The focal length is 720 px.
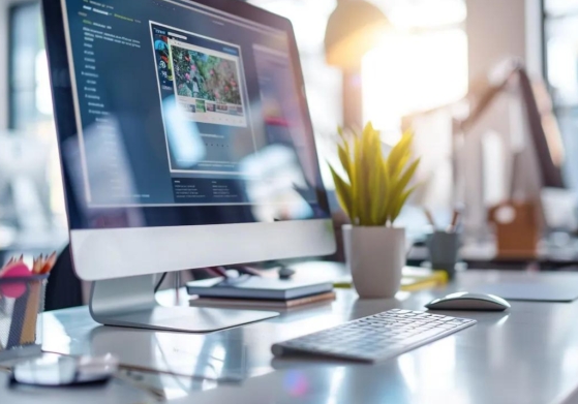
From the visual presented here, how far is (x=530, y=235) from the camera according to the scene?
2.49 metres

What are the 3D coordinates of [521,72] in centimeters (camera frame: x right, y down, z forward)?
(94, -52, 286)

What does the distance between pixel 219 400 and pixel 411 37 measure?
5.17 metres

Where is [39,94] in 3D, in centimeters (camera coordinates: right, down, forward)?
(-261, -113, 753)

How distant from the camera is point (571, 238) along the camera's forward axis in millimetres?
2902

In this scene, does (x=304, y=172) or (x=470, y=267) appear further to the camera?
(x=470, y=267)

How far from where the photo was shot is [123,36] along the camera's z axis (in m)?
0.87

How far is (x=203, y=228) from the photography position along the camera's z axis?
0.93 m

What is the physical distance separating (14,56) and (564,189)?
6487 mm

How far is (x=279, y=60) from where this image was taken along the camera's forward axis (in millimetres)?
1176

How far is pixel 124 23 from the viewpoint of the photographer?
874 mm

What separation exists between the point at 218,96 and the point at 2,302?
1.43 ft

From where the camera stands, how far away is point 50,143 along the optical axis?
272 inches

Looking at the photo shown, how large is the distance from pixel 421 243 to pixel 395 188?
1.12m

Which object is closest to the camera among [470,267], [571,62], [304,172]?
[304,172]

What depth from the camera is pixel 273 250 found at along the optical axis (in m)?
1.06

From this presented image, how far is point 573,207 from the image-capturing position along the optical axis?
9.74 feet

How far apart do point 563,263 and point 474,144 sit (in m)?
0.75

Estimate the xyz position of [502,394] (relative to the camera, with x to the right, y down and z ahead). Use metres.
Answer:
(0.16, 0.14, 0.52)

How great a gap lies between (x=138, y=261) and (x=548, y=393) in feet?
1.58

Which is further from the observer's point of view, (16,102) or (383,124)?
(16,102)

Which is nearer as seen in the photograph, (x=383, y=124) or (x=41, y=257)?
(x=41, y=257)

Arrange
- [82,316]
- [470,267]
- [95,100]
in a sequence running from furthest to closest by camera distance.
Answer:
[470,267], [82,316], [95,100]
